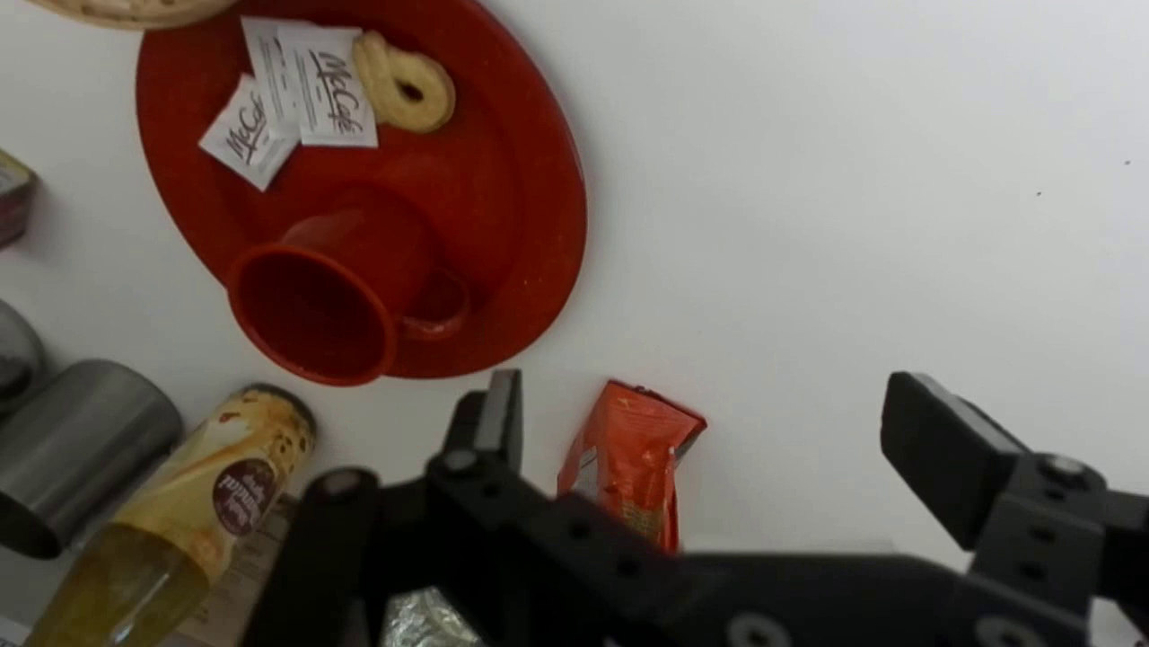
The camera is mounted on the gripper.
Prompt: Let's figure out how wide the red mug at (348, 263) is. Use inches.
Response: Approximately 4.6 in.

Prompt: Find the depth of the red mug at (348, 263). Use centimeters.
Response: Approximately 33.2 cm.

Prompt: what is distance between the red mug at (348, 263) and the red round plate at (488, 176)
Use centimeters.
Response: Approximately 9.7 cm.

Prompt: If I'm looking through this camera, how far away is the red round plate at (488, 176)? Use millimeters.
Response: Approximately 380 mm.

